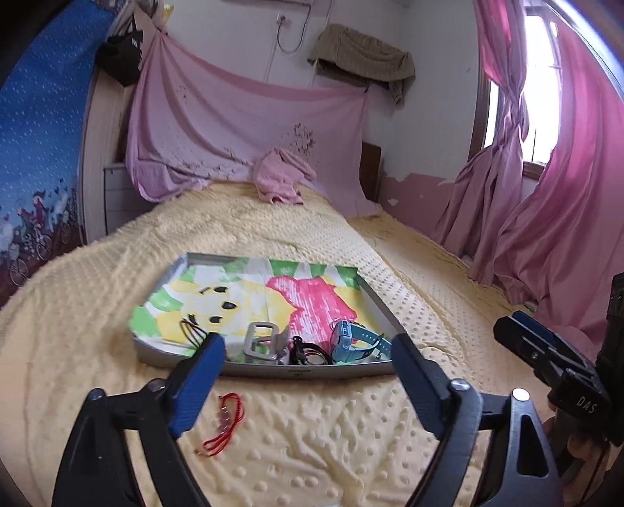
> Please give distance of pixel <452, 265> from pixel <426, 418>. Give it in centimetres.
105.0
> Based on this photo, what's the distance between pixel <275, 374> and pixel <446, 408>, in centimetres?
20.1
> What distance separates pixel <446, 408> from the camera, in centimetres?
6.0
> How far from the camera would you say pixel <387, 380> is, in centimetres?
26.9
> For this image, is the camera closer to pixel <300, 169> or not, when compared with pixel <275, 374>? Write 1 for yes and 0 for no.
0
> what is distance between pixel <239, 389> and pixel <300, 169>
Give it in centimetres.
128.5
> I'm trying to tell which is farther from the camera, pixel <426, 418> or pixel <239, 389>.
pixel <239, 389>
